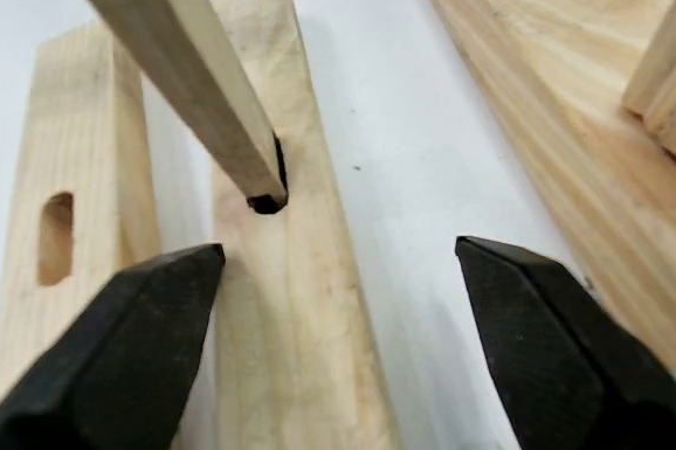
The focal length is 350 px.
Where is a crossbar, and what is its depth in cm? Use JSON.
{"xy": [169, 50], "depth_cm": 5.7}
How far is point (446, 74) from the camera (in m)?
0.160
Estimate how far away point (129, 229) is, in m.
0.113
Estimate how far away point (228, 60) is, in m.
0.069
